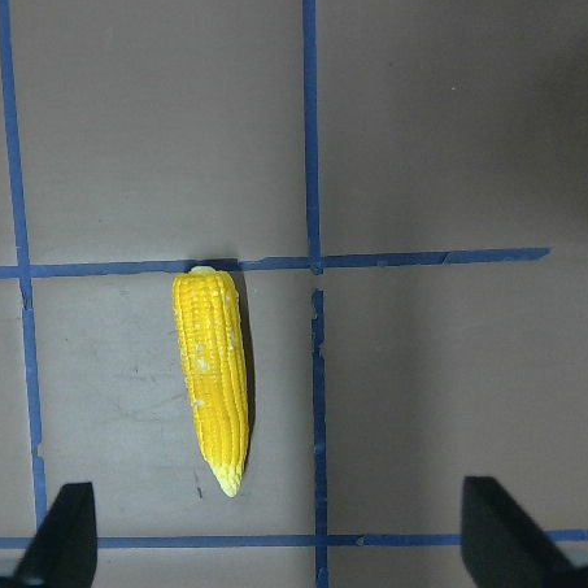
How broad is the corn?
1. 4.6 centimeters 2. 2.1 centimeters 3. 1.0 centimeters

1

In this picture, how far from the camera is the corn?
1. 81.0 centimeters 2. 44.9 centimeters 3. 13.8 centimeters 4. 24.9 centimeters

2

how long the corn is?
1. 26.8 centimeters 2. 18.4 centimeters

2

